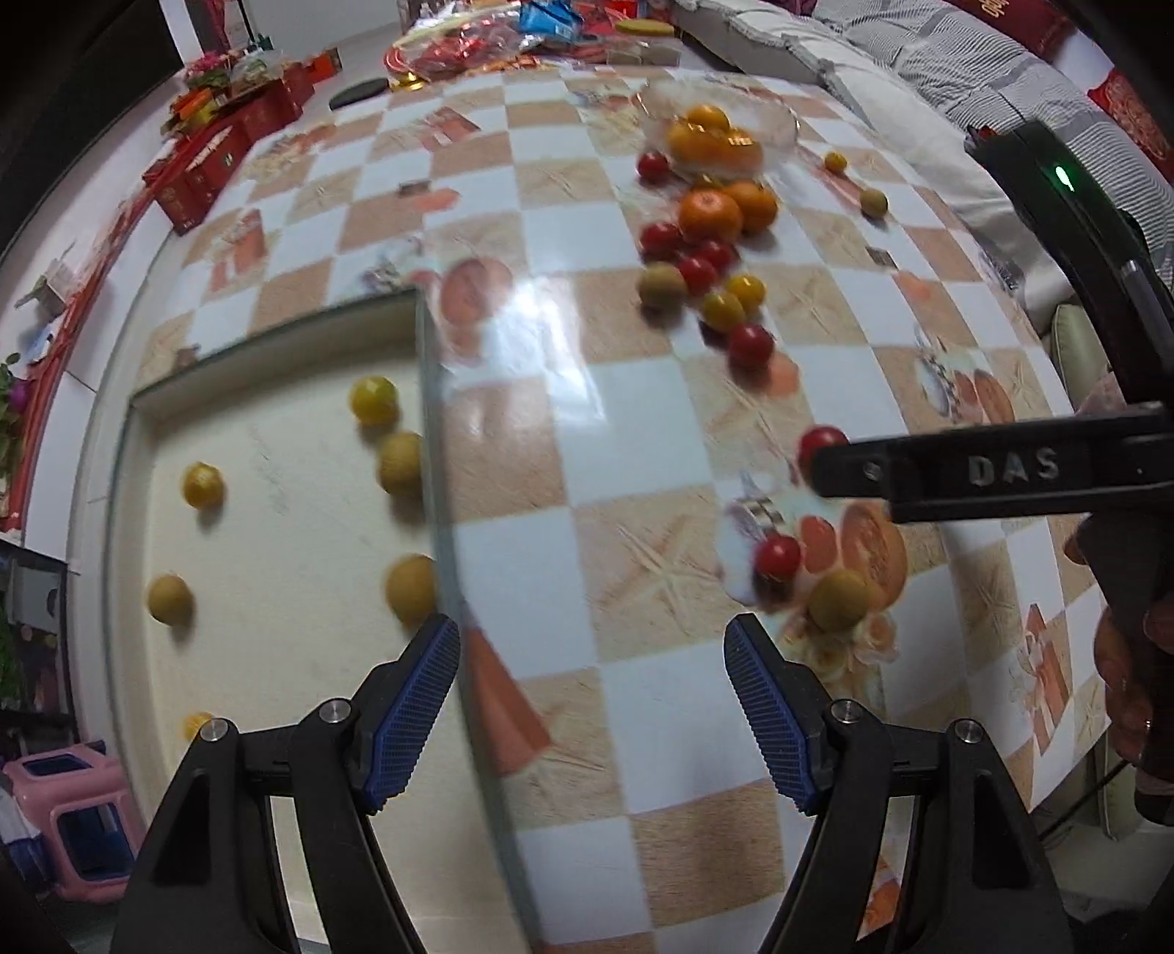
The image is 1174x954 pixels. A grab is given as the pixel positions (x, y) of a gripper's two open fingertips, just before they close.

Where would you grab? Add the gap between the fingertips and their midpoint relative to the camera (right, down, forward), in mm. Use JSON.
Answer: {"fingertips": [[821, 551], [834, 657]], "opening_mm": 47, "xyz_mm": [102, 44, 172]}

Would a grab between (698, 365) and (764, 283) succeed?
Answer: Yes

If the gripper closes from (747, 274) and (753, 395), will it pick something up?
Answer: Yes

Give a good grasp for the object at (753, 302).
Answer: [[678, 352], [785, 291]]

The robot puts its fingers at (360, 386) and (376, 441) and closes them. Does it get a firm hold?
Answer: Yes

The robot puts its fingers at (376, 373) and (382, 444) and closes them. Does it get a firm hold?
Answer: Yes

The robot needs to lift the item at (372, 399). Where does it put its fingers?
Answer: [[365, 363], [395, 458]]

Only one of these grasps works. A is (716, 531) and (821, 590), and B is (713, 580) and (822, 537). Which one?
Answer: B

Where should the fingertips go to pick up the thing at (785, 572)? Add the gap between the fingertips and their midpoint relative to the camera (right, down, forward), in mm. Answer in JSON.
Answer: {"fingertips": [[725, 605], [814, 520]], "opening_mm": 58, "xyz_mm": [77, 25, 179]}

